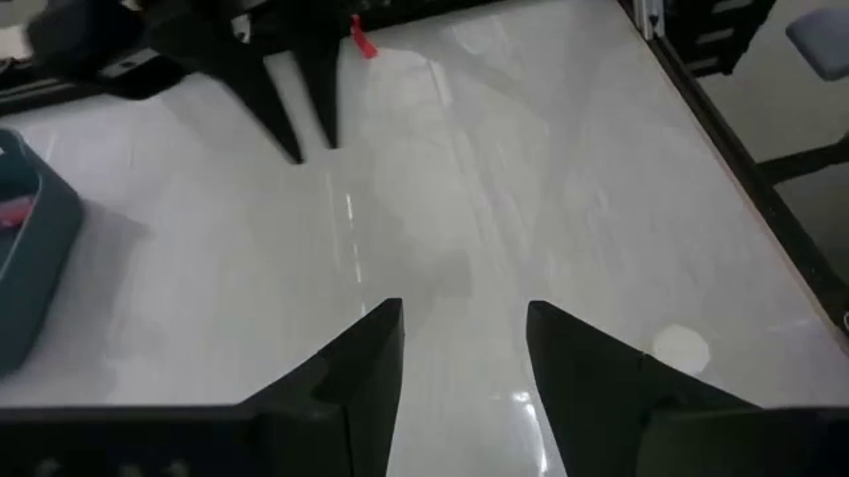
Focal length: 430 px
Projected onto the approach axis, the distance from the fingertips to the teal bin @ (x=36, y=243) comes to 22.4 cm.
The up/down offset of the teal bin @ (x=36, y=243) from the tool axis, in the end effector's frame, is 6.2 cm down.
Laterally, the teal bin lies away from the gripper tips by 32.6 cm left.
